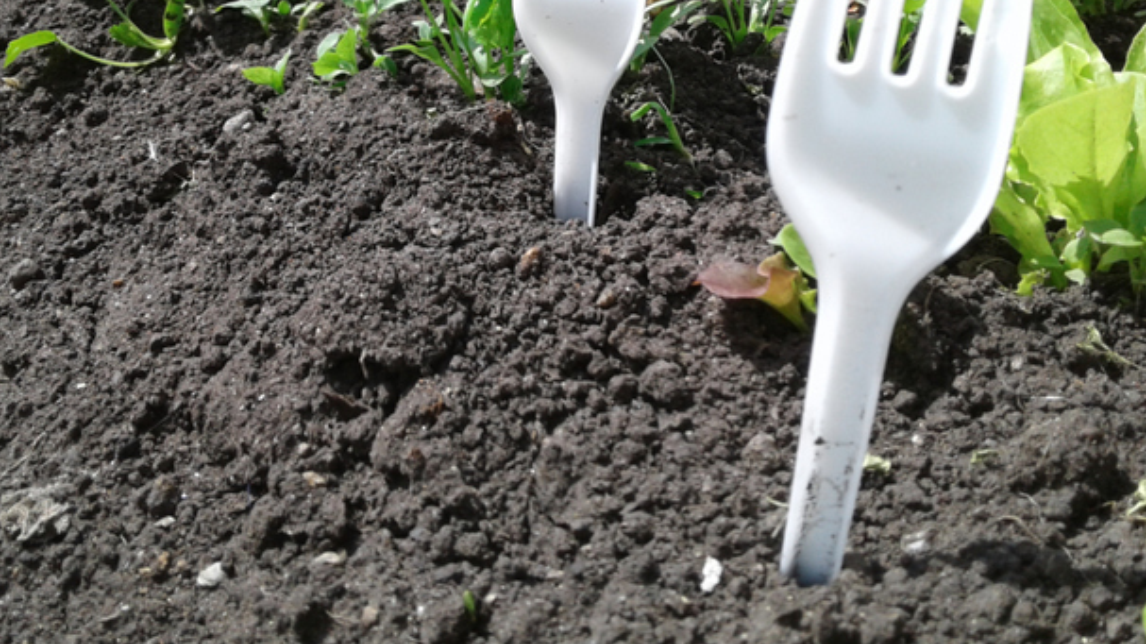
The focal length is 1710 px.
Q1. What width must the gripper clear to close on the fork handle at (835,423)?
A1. 0.008 m.

